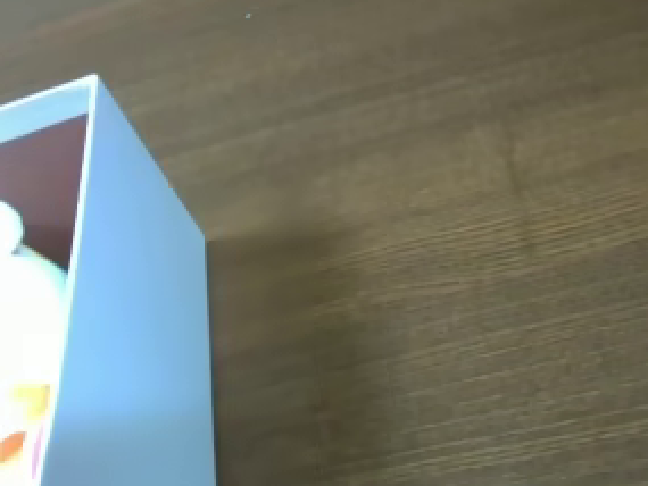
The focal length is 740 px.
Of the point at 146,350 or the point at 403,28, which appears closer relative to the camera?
the point at 146,350

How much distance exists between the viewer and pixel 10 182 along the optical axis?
0.330m

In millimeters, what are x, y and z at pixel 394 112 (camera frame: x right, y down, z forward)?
(38, -67, 388)

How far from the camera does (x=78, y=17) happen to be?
1.980ft

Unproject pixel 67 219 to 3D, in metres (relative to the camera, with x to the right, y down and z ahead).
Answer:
(-0.108, -0.009, 0.342)

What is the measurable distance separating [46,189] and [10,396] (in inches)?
4.20

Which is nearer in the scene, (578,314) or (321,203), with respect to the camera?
(578,314)

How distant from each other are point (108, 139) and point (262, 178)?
11.1cm

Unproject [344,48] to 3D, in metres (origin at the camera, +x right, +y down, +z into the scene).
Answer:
(0.014, -0.114, 0.449)

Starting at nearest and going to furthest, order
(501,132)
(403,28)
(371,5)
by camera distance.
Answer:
1. (501,132)
2. (403,28)
3. (371,5)

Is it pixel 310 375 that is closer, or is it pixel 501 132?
pixel 310 375

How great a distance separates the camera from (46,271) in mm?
286

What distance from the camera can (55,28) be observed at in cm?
60.2

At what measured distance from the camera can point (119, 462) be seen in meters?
0.206

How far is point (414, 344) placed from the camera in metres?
0.276

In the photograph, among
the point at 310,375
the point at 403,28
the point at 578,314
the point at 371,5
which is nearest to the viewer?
the point at 578,314

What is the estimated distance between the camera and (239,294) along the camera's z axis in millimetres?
329

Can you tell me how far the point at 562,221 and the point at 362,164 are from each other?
109 millimetres

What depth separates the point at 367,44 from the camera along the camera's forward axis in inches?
17.51

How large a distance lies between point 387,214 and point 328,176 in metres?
0.047

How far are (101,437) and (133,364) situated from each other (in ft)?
0.121

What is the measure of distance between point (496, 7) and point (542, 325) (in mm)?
237

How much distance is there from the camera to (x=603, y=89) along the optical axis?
34.6cm
